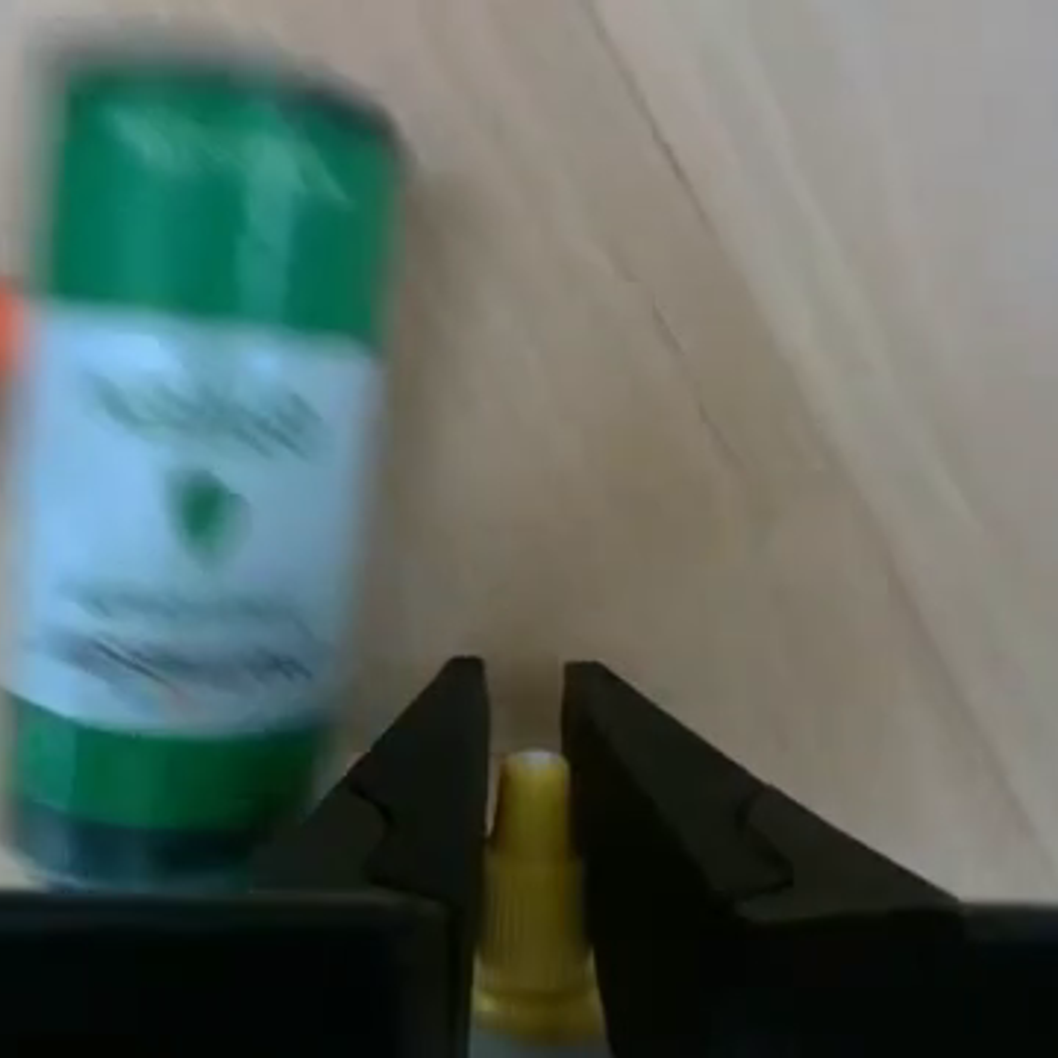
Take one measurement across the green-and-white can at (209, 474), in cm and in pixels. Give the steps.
Physical size ≈ 3.4 cm
Opposite edges: (16, 459), (368, 487)
Apparent size = √((368 - 16)² + (487 - 459)²) = 353 px
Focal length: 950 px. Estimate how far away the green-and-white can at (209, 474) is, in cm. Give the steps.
Depth = focal length × physical size / apparent size = 950 × 3.4 / 353 = 9.2 cm
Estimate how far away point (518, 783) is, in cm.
9.1
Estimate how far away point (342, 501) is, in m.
0.094
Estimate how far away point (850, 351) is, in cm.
10.1
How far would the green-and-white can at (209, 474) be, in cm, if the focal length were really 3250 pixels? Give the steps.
Depth = focal length × physical size / apparent size = 3250 × 3.4 / 353 = 31.3 cm
